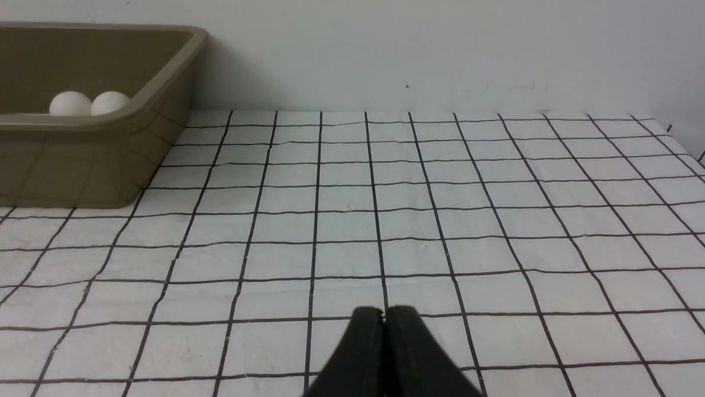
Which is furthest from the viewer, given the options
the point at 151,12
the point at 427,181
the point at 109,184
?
the point at 151,12

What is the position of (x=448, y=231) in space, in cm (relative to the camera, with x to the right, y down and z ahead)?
(7.3, 2.5, 40.7)

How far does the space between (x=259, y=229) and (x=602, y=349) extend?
249mm

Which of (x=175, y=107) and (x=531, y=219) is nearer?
(x=531, y=219)

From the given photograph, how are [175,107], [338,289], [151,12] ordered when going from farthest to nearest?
[151,12], [175,107], [338,289]

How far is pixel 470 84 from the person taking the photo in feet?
1.882

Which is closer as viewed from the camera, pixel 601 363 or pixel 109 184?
pixel 601 363

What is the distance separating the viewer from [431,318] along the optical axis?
13.03 inches

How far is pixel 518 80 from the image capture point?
0.568 m

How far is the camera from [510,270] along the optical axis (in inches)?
14.48

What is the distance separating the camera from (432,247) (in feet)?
1.284

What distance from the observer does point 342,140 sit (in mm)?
540

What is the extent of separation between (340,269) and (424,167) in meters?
0.161

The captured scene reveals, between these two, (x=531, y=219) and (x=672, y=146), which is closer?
(x=531, y=219)

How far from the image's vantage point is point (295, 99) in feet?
1.944

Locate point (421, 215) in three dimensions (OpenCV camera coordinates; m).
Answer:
(0.055, 0.014, 0.426)

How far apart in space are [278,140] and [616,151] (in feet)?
1.084

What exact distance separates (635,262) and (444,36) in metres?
0.292

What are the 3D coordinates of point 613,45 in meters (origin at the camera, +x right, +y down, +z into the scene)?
(0.265, -0.156, 0.543)

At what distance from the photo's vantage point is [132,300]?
0.349 m

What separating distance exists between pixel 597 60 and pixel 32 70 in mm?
580

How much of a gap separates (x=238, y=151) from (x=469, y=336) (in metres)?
0.301

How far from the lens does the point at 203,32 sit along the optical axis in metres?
0.534
